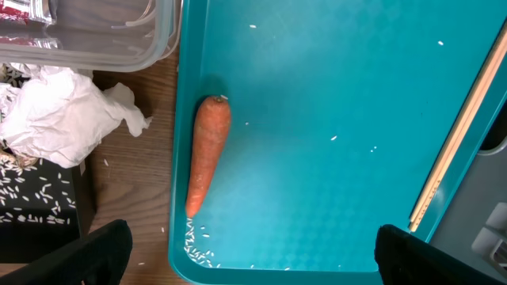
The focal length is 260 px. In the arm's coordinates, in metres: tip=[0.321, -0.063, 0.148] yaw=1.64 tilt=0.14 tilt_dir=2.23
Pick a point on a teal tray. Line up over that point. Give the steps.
Teal tray: pixel (344, 74)
Spot straight below the gripper: (233, 118)
Gap right in the picture ≈ 0.100 m
Gap up in the picture ≈ 0.039 m
Picture right, in the arm's axes = (cos(yaw), sin(yaw)) = (cos(1.64), sin(1.64)) = (-0.069, 0.998)
Picture up, in the arm's axes = (-sin(yaw), cos(yaw)) = (-0.998, -0.069)
Move = gap right * picture right + gap up * picture up = 0.100 * (-0.069, 0.998) + 0.039 * (-0.998, -0.069) = (-0.046, 0.097) m
Target = tip + move = (0.321, -0.063) + (-0.046, 0.097) = (0.275, 0.034) m
Length of the move = sqrt((-0.046)^2 + 0.097^2) = 0.107 m
Already lined up (within 0.02 m)? 0.107 >= 0.02, so no
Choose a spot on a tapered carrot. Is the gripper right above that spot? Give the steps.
Tapered carrot: pixel (211, 125)
Spot straight below the gripper: (233, 118)
Gap right in the picture ≈ -0.019 m
Gap up in the picture ≈ 0.002 m
Picture right, in the arm's axes = (cos(yaw), sin(yaw)) = (cos(1.64), sin(1.64)) = (-0.069, 0.998)
Picture up, in the arm's axes = (-sin(yaw), cos(yaw)) = (-0.998, -0.069)
Move = gap right * picture right + gap up * picture up = -0.019 * (-0.069, 0.998) + 0.002 * (-0.998, -0.069) = (-0.001, -0.019) m
Target = tip + move = (0.321, -0.063) + (-0.001, -0.019) = (0.320, -0.082) m
Length of the move = sqrt((-0.001)^2 + (-0.019)^2) = 0.019 m
Lined up (within 0.02 m)? 0.019 < 0.02, so yes
